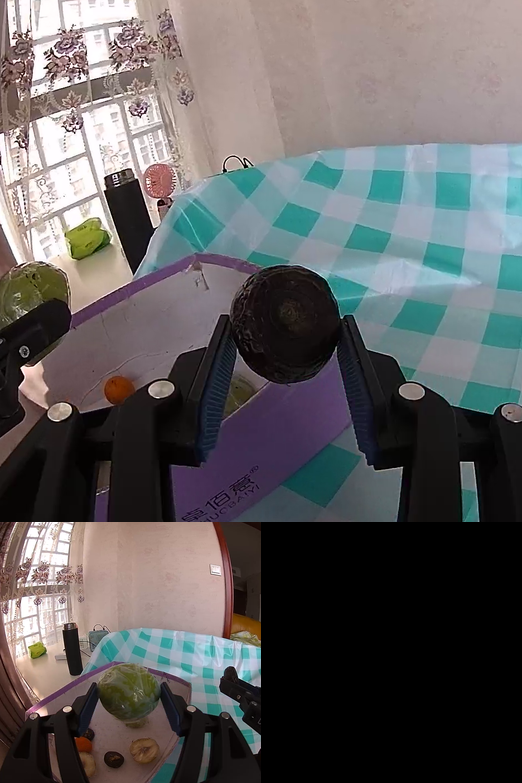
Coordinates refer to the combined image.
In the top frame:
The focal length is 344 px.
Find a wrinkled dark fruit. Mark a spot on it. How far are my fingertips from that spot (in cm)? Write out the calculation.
Where the fingertips would meet: pixel (289, 335), depth ~ 12.9 cm
Wrinkled dark fruit: pixel (284, 331), depth ~ 10.8 cm
Ahead = object depth - fingertip depth = 10.8 - 12.9 = -2.1 cm
Right of the fingertips ~ -0.2 cm
Down from the fingertips ~ -0.8 cm
Distance = sqrt(ahead**2 + right**2 + down**2) = sqrt((-2.1)**2 + (-0.2)**2 + (-0.8)**2) = 2.3 cm
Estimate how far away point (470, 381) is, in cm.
28.1
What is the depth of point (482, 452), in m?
0.062
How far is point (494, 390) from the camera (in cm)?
26.0
